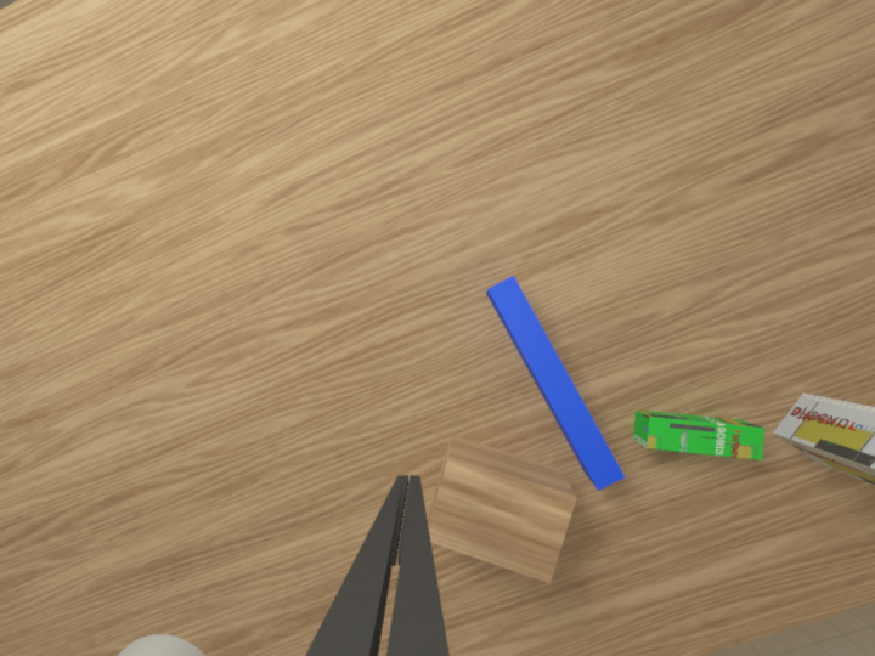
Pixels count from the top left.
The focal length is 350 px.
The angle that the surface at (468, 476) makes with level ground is 0 degrees.
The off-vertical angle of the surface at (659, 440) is 90 degrees.
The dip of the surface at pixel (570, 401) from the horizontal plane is 0 degrees.
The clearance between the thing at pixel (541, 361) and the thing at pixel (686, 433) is 2.0 centimeters.
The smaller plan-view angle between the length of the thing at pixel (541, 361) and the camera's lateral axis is 61 degrees.
